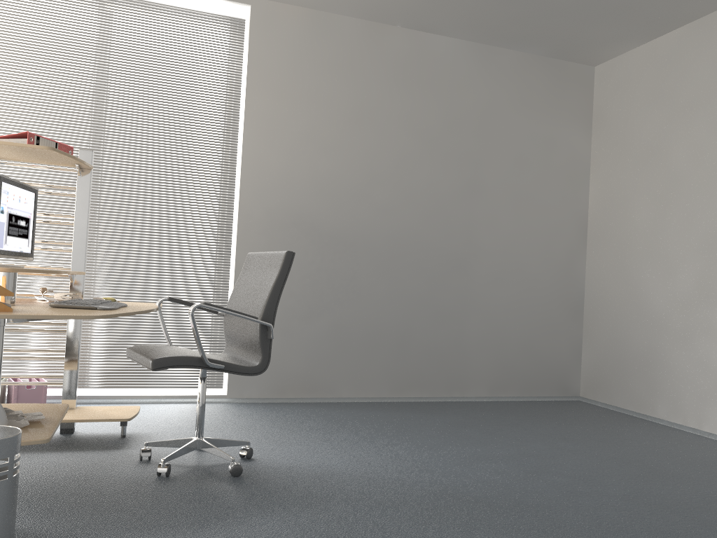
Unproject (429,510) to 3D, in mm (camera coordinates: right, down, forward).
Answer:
(289, 982, 2528)

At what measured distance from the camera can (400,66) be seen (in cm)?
498

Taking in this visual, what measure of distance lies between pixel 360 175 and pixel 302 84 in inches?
32.0

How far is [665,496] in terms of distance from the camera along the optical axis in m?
2.88

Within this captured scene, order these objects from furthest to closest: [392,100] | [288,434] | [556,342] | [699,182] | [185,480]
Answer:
[556,342]
[392,100]
[699,182]
[288,434]
[185,480]

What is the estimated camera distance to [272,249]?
463 centimetres

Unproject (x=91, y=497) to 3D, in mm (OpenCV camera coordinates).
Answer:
(-1060, 905, 2465)

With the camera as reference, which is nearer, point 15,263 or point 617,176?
point 15,263

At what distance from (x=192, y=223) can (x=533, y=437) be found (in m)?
2.77

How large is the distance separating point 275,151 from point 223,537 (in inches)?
122

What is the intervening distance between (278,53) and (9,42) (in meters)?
1.81

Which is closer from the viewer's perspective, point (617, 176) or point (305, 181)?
point (305, 181)

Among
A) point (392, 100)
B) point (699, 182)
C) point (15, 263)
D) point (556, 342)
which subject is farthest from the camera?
point (556, 342)

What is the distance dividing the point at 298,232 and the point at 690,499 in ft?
9.90

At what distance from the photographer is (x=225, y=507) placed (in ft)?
7.98

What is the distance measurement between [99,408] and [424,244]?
8.90ft

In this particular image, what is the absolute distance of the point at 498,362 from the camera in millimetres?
5252

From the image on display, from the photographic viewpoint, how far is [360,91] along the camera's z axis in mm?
4871

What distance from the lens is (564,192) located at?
5480 mm

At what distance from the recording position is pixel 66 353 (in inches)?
134

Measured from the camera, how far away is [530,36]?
16.5 ft

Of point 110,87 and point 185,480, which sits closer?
point 185,480

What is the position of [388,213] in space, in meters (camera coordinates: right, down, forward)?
(0.24, -0.44, 4.94)
